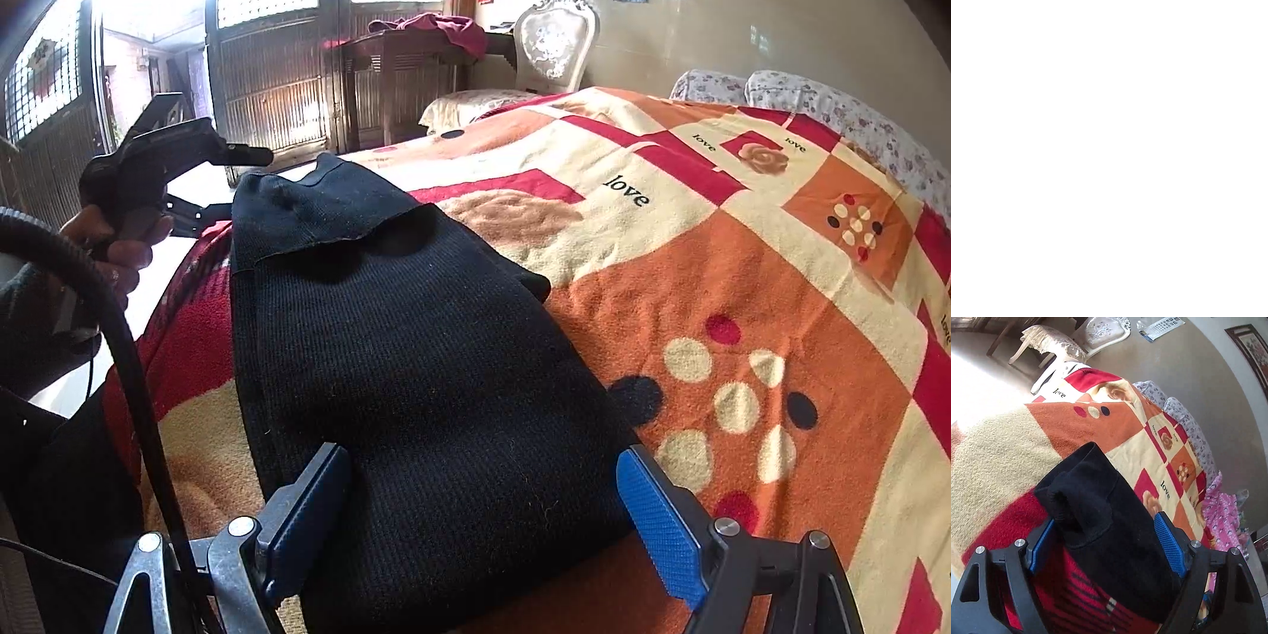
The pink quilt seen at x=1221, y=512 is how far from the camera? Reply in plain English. Depth: 120.3 cm.
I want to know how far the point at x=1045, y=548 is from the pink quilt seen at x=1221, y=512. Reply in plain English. Just about 168.1 cm.
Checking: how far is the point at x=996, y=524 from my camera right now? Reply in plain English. Roughly 7.6 cm from the viewpoint.
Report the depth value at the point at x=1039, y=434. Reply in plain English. I'd estimate 14.4 cm.
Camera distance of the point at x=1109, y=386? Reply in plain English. Looks like 54.0 cm.
